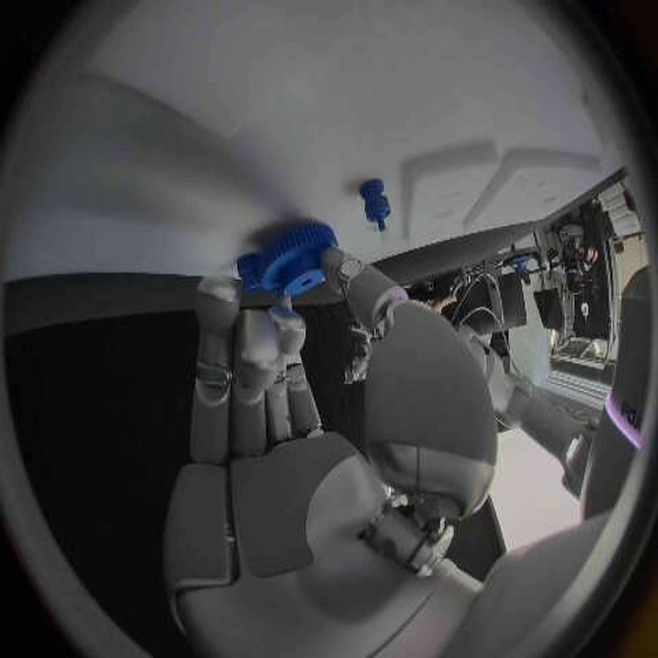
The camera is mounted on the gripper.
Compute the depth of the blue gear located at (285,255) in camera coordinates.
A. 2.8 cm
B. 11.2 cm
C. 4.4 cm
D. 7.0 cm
B. 11.2 cm
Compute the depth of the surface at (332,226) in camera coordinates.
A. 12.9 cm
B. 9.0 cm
A. 12.9 cm
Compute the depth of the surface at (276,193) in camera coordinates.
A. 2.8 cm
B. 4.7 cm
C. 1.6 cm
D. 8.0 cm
D. 8.0 cm
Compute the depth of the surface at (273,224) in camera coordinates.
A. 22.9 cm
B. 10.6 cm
B. 10.6 cm
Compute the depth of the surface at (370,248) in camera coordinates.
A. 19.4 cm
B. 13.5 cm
A. 19.4 cm
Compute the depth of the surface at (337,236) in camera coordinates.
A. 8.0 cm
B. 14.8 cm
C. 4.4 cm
B. 14.8 cm
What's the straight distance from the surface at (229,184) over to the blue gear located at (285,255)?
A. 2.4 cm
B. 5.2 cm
B. 5.2 cm
